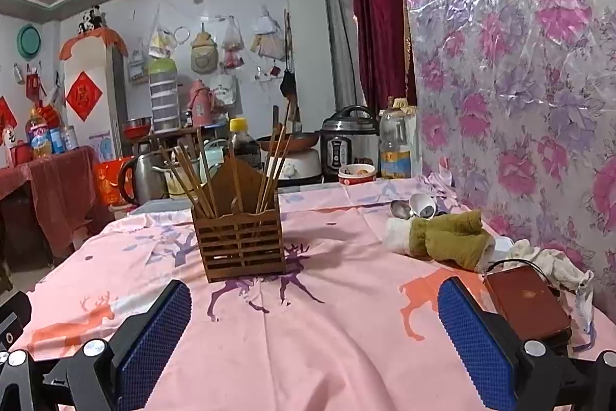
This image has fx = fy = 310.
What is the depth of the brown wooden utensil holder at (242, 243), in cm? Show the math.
Real size ≈ 14.3 cm
Opposite edges: (199, 247), (282, 233)
Apparent size = sqrt((282 - 199)^2 + (247 - 233)^2) = 84 px
Depth = focal length * real size / apparent size = 310 * 14.3 / 84 = 52.8 cm
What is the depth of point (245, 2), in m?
2.369
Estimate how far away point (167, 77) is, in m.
2.156
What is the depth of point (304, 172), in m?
1.166
